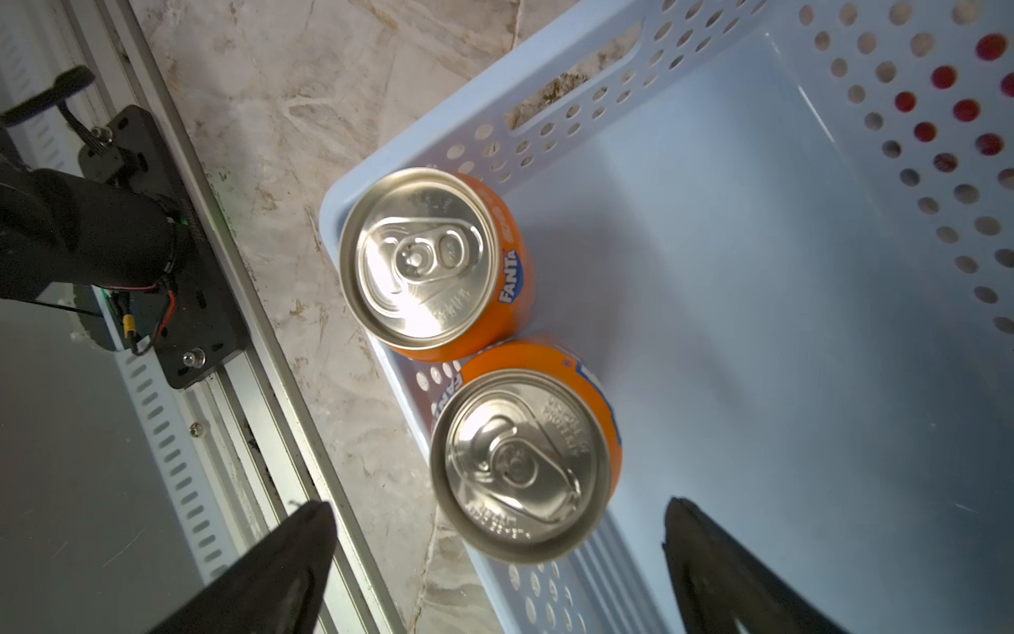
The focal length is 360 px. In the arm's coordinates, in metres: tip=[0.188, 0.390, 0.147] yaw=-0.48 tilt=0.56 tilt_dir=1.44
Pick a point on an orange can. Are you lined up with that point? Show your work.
Orange can: at (520, 462)
Where the gripper would land: (510, 498)
Offset right in the image ≈ 0.003 m
Offset up in the image ≈ 0.011 m
Image right, in the arm's axes = (cos(yaw), sin(yaw)) = (cos(-0.48), sin(-0.48)) = (0.887, -0.462)
Image up, in the arm's axes = (-sin(yaw), cos(yaw)) = (0.462, 0.887)
Move = offset right × image right + offset up × image up = 0.003 × (0.887, -0.462) + 0.011 × (0.462, 0.887) = (0.008, 0.008) m
New position = tip + move = (0.188, 0.390) + (0.008, 0.008) = (0.196, 0.398) m
Length of the move = √(0.008² + 0.008²) = 0.011 m
Lined up (within 0.02 m)? 0.011 < 0.02, so yes
